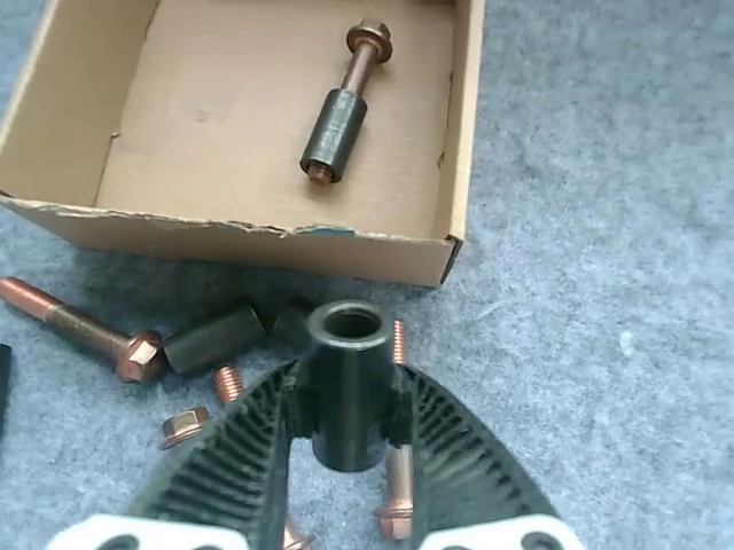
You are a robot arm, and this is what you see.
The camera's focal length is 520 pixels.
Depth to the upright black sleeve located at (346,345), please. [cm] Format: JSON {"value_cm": 9.6}
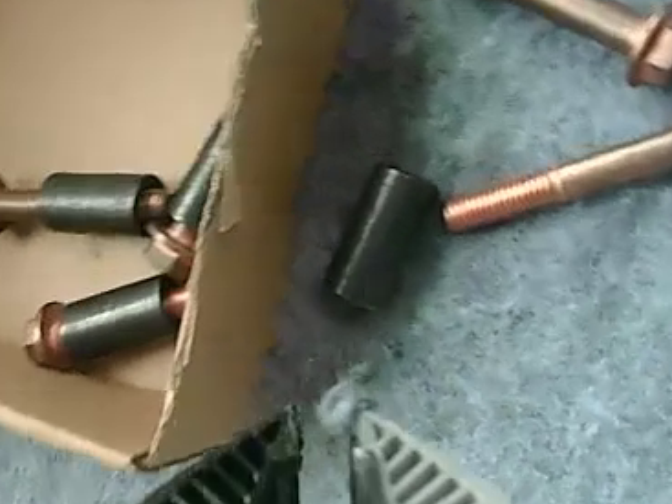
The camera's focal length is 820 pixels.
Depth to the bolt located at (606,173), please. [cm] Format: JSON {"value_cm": 18.9}
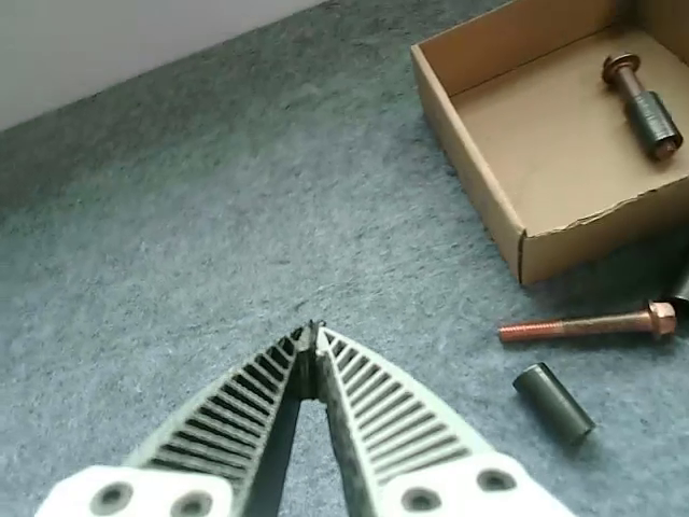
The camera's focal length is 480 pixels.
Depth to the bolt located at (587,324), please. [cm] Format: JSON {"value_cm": 22.5}
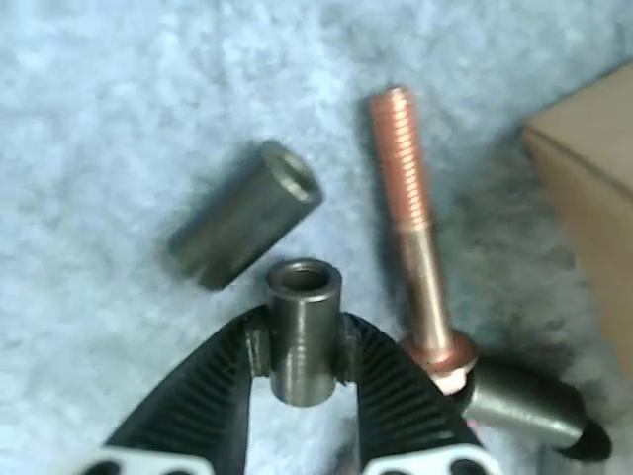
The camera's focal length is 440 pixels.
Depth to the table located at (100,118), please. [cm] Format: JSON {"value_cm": 9.7}
